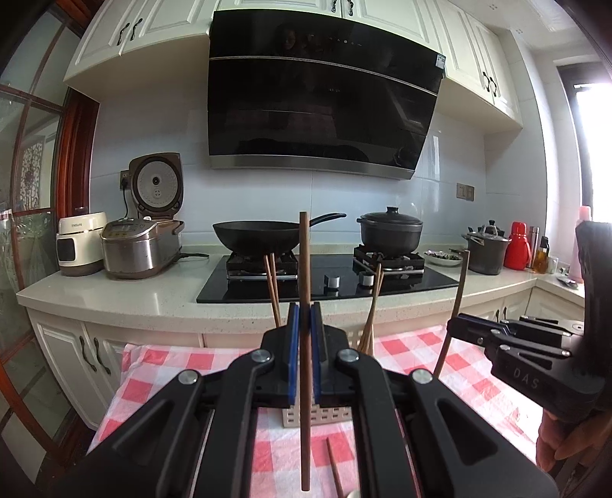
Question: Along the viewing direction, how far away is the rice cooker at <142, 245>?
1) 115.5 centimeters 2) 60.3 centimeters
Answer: 2

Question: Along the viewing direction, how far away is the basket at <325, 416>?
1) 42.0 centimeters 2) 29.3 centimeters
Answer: 2

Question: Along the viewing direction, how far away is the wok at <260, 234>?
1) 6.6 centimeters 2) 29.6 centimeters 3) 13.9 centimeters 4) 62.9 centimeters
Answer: 4

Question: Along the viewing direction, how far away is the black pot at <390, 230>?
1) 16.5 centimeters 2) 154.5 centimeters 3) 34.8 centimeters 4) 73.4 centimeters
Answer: 4

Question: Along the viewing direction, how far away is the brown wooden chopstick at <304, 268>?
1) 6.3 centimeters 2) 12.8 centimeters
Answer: 2

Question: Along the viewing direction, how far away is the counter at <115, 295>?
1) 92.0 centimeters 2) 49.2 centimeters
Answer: 2

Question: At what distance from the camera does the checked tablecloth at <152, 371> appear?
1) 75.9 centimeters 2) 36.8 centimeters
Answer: 2

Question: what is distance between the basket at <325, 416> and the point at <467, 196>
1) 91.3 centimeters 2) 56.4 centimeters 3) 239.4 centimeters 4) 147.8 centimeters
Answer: 4

